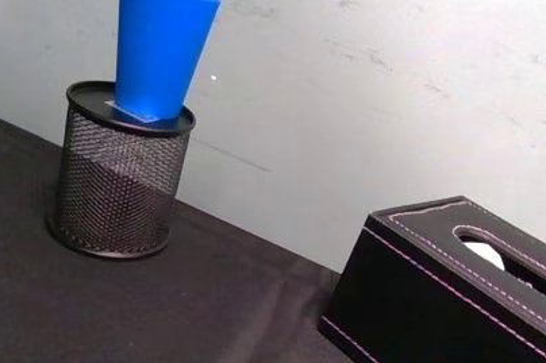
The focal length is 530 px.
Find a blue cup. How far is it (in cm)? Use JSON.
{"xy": [165, 14], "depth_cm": 31.0}
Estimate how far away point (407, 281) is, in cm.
30.9
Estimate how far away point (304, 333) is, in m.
0.356
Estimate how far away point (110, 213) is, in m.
0.344
